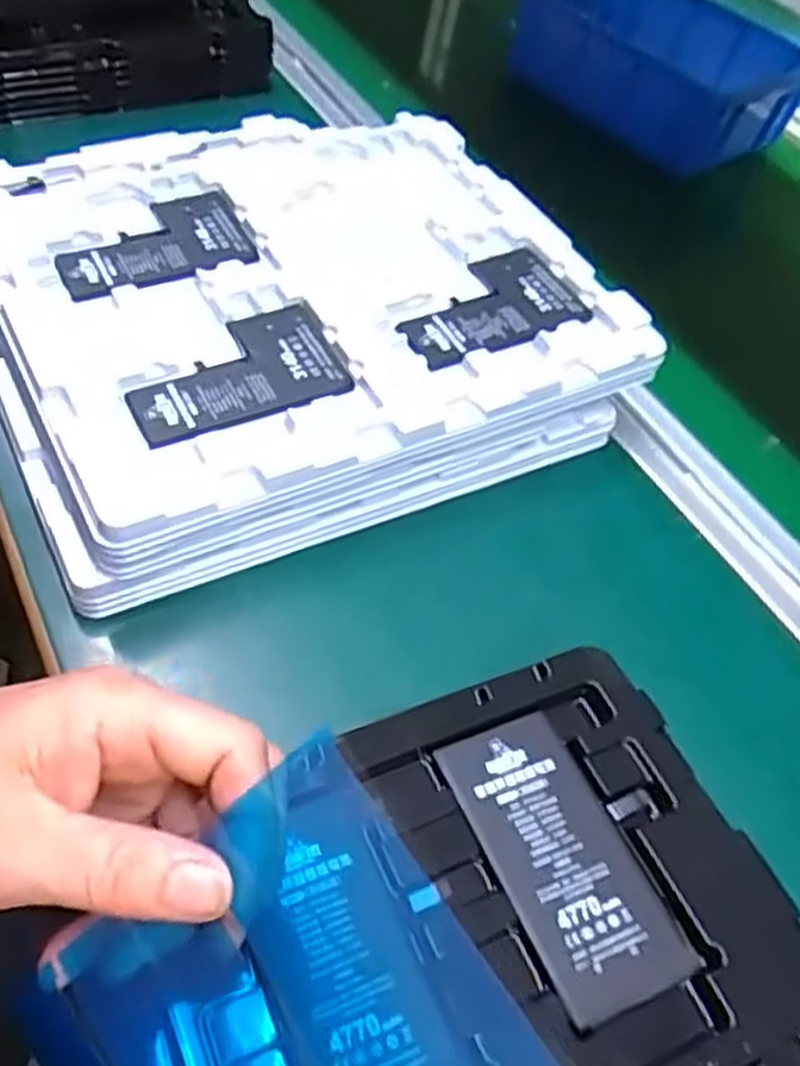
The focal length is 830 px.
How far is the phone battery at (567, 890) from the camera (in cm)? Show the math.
Edges: (495, 727), (644, 1004)
Real size ≈ 11.2 cm
Size in pixels = √((644 − 495)² + (1004 − 727)²) = 315 px
Distance from the camera = focal length × real size ÷ size in pixels = 830 × 11.2 ÷ 315 = 29.5 cm
